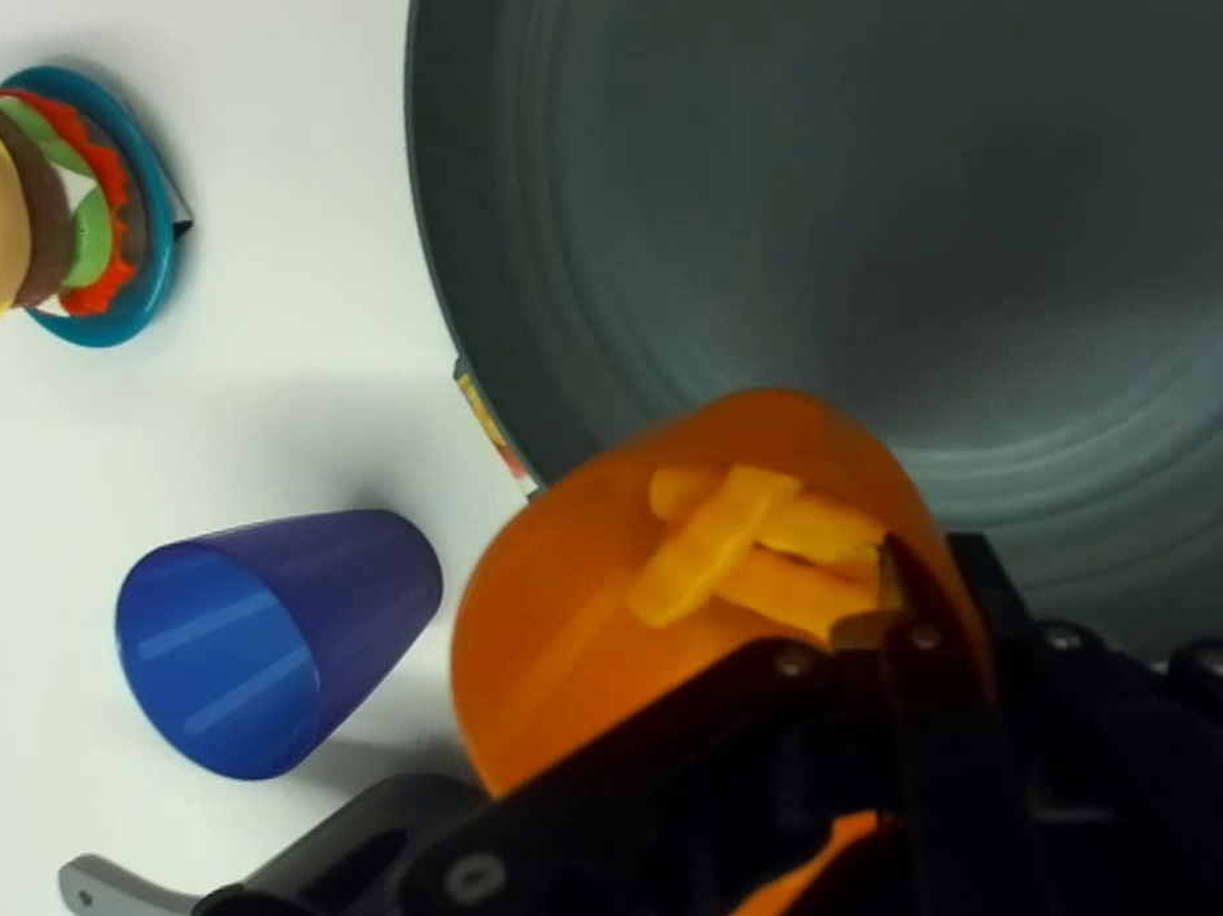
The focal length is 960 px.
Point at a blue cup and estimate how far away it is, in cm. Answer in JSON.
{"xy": [253, 676], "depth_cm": 33.4}
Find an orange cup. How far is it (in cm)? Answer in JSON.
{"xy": [561, 663], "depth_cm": 17.6}
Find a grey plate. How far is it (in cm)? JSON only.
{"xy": [1155, 244], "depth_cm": 23.5}
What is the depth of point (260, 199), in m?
0.338
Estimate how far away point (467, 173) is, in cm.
25.0
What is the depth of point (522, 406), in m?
0.258
